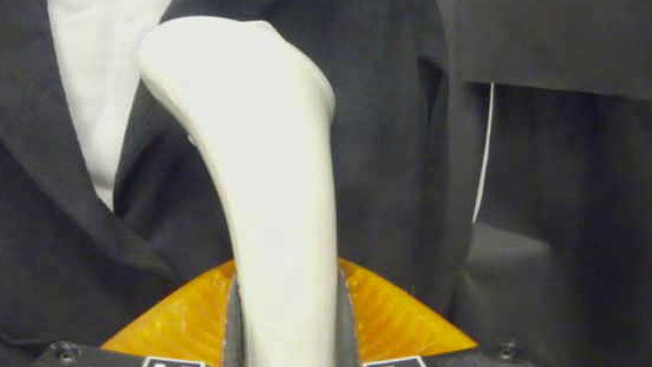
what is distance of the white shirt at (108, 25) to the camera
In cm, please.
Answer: It's roughly 16.8 centimetres from the lens.
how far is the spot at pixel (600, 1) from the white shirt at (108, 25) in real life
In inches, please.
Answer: Roughly 26.0 inches in a straight line.
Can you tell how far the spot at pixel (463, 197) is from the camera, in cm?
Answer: Depth: 87.3 centimetres.
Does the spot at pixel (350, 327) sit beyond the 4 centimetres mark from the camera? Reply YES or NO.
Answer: YES.
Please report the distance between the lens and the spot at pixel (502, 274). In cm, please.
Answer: Its depth is about 83.9 centimetres.
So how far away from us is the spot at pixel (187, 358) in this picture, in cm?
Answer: I'd say 8.5 centimetres.
